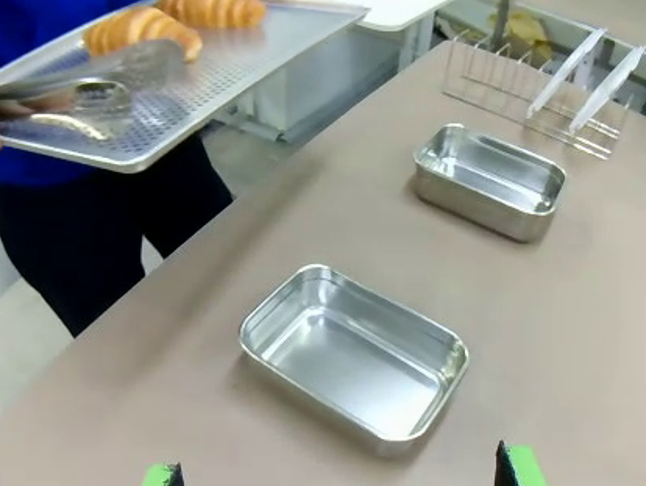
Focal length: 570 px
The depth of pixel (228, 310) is 22.5 inches.
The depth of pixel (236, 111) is 99.4 inches.
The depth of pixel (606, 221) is 28.0 inches.
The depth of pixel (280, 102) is 92.5 inches.
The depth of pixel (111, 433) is 18.1 inches.
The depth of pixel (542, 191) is 28.5 inches.
